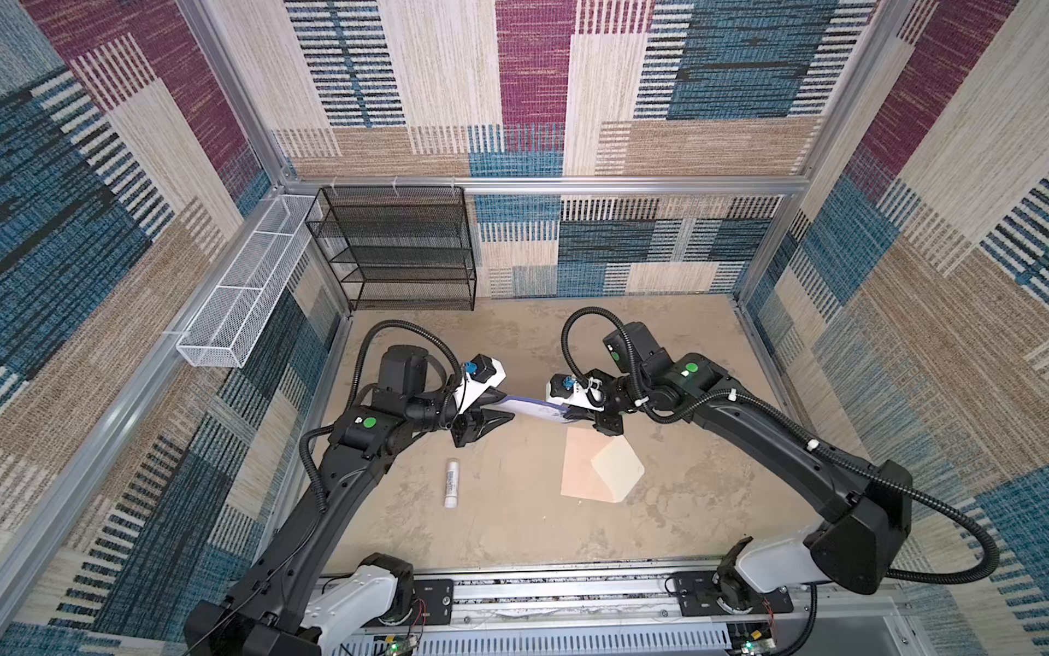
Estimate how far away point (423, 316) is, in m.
1.196
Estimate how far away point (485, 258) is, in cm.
115.4
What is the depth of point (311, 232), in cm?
88.6
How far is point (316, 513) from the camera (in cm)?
44.5
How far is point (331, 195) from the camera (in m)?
0.946
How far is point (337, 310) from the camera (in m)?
1.237
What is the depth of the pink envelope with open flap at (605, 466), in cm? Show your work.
Edge pixels: (564, 461), (646, 471)
True span ≈ 17.7 cm
Apparent span = √((646 - 564)² + (471 - 461)²) = 83 px
Focal length ≈ 410 px
Distance = focal length · true span / apparent span = 410 · 17.7 / 83 = 87.4 cm
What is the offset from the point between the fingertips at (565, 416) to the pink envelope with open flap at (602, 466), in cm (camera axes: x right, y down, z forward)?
9.7, 14.1, 16.6
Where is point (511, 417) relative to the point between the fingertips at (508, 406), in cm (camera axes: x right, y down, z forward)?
0.5, 1.6, -1.7
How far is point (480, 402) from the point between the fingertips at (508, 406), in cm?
4.9
